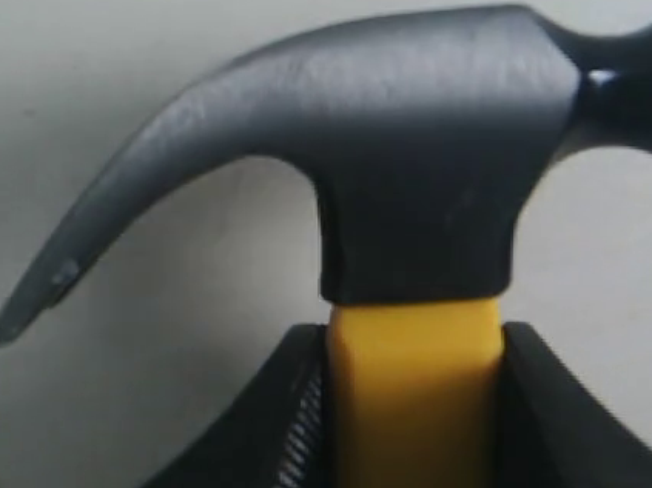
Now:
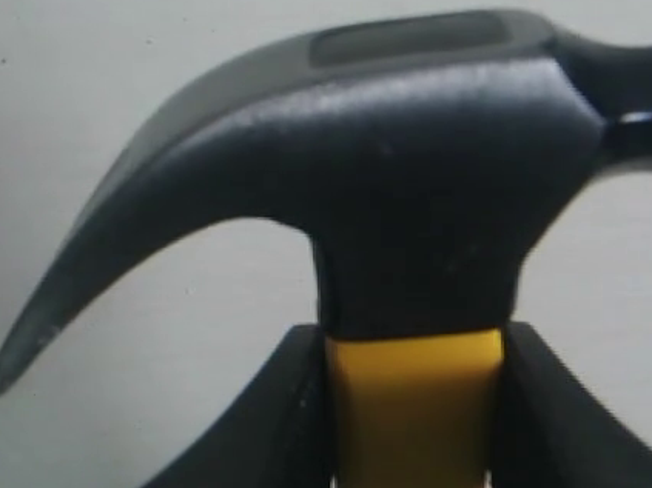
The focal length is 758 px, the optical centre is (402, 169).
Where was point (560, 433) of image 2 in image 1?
on the gripper
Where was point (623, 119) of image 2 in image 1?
moved
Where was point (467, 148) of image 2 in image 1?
moved
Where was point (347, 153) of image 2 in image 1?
moved
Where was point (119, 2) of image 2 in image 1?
out of view
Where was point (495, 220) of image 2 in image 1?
moved
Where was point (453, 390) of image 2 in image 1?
moved
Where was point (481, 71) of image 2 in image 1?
moved
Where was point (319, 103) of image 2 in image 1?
moved
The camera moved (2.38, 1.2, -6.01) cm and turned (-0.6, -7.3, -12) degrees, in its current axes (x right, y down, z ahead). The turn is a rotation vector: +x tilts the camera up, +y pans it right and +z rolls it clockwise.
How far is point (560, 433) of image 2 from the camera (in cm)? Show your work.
Match in image 1: it moves with the camera, so can't triangulate
Depth ~ 8.3 cm
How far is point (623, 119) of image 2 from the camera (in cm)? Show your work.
Match in image 1: it moved, so can't triangulate
Depth ~ 8.0 cm
